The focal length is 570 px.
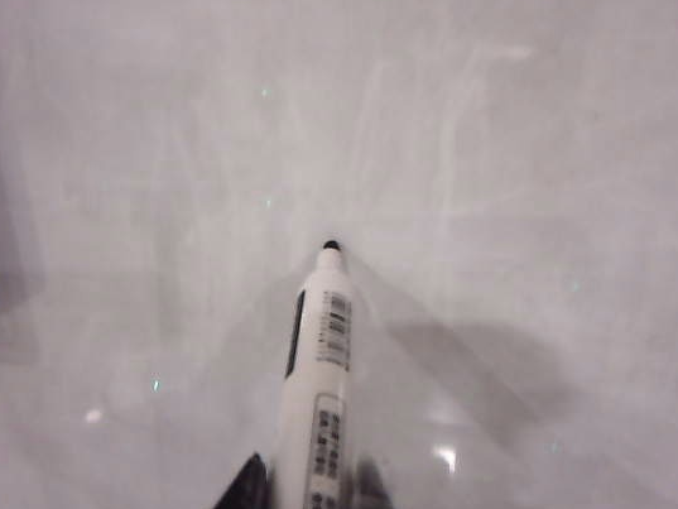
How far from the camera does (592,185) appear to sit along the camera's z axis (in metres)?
0.143

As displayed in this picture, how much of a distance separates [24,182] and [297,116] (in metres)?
0.094

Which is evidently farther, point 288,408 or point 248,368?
point 248,368

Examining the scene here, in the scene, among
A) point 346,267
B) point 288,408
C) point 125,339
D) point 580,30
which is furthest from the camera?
point 125,339

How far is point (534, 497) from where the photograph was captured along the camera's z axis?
0.172m

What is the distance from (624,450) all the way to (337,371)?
97 mm

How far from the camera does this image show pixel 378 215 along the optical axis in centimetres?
16.0

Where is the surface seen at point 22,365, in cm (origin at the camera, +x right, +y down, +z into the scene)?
(-11.3, 3.9, 21.0)

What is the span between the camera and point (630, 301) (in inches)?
5.84

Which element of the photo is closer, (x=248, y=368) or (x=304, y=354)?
(x=304, y=354)

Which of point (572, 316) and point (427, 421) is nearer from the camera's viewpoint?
point (572, 316)

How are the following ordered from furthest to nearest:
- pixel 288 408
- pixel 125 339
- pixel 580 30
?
pixel 125 339, pixel 580 30, pixel 288 408

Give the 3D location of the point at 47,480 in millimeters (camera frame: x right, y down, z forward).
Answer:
(-111, 86, 224)

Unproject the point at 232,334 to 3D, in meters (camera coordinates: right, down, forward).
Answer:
(-0.034, 0.025, 0.184)

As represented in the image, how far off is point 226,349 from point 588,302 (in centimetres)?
11.0

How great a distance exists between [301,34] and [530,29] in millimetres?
58

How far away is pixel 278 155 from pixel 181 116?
0.031 m

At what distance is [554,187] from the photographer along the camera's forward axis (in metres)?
0.146

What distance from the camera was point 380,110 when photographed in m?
0.152

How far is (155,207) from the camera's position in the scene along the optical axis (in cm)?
17.8

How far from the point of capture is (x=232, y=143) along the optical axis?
0.165m

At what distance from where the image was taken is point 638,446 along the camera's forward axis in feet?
0.521

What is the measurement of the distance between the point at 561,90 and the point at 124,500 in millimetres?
202
